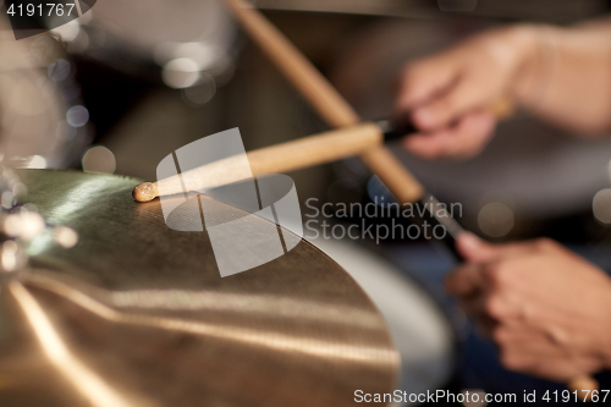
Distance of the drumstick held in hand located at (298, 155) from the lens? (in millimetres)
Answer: 480 millimetres.
